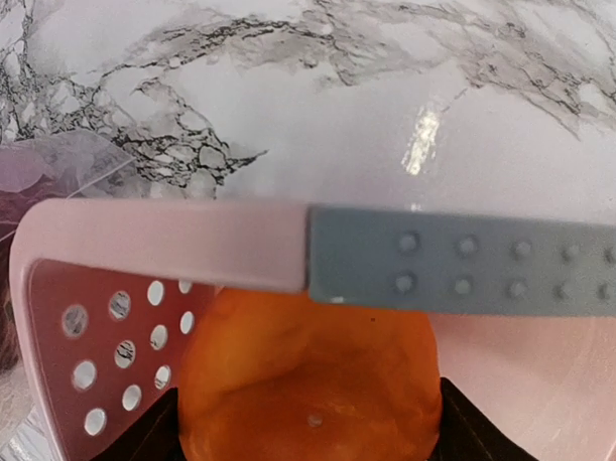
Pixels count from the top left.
Of the spot at pixel (341, 406) and the spot at pixel (150, 49), the more distant from the viewpoint is the spot at pixel (150, 49).
Of the spot at pixel (314, 368) and the spot at pixel (120, 26), the more distant from the viewpoint is the spot at pixel (120, 26).
Of the spot at pixel (294, 337) and the spot at pixel (239, 60), the more distant from the viewpoint is the spot at pixel (239, 60).
The range from the camera to the spot at pixel (326, 113) is 0.119 metres.
The vector from the spot at pixel (326, 113) to the spot at pixel (150, 49) has a length of 0.089 metres.
